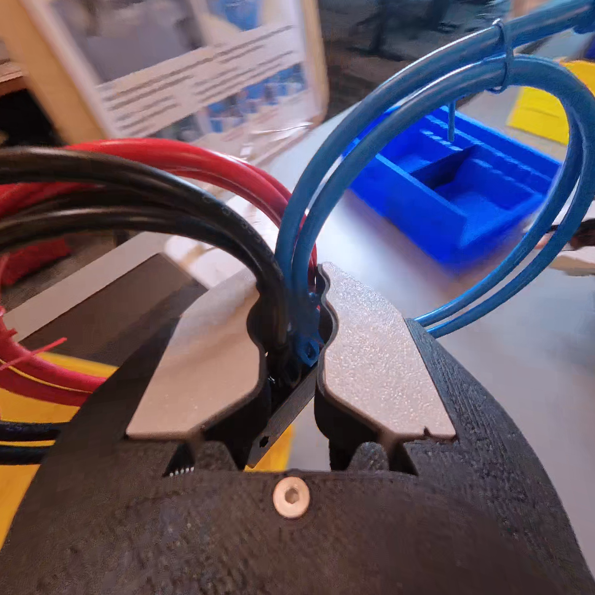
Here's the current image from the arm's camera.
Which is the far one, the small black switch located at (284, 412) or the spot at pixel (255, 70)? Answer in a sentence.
The spot at pixel (255, 70) is deeper.
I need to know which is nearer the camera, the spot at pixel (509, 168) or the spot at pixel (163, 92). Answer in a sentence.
The spot at pixel (163, 92) is in front.
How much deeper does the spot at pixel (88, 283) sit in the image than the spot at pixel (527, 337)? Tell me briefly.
Roughly 2.4 inches.
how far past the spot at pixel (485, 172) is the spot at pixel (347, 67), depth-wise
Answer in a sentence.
Depth difference is 89.0 inches.
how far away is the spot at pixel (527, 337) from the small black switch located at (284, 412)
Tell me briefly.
About 16.0 inches.
